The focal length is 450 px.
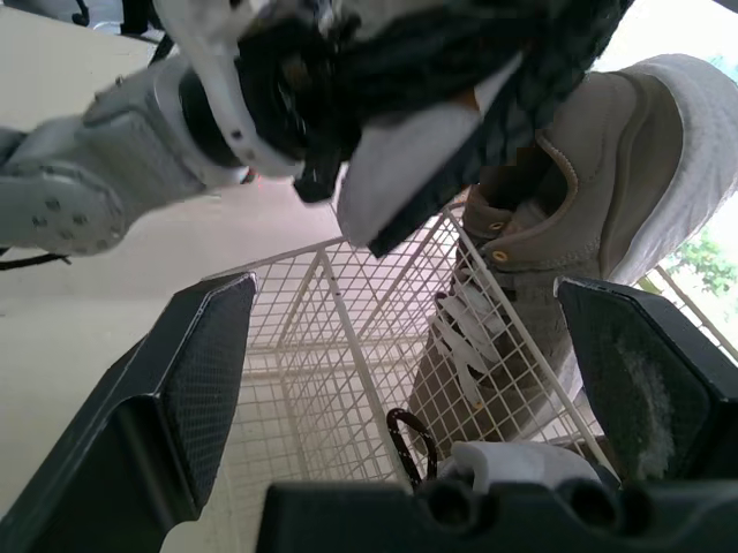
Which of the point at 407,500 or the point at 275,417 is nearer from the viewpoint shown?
the point at 407,500

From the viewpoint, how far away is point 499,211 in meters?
0.240

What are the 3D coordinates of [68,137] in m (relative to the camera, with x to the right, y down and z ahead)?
(-0.127, -0.059, 0.193)

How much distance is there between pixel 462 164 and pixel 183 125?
0.389 feet

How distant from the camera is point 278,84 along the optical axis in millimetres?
156

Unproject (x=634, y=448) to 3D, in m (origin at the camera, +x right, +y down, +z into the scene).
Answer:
(0.044, 0.028, 0.072)

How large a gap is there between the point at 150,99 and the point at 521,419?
0.244 m

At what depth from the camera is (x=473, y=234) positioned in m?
0.254

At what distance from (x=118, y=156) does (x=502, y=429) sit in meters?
0.244

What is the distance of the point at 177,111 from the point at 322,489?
17.6cm

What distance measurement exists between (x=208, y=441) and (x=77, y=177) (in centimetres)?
17.3

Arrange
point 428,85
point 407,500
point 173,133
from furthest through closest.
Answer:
point 173,133, point 428,85, point 407,500

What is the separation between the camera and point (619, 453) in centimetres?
7.6

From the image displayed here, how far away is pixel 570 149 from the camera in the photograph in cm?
19.4

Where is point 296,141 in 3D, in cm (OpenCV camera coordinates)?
(-2.6, -5.0, 16.8)

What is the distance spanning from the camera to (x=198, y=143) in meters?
0.188

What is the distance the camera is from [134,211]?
214mm

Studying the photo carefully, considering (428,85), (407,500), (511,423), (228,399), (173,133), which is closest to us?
(407,500)

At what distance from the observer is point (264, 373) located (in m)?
0.354

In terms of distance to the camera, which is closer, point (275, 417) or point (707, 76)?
point (707, 76)

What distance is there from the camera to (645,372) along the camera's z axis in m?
0.071

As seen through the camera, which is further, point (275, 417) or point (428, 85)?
point (275, 417)

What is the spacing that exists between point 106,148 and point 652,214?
24.2 cm
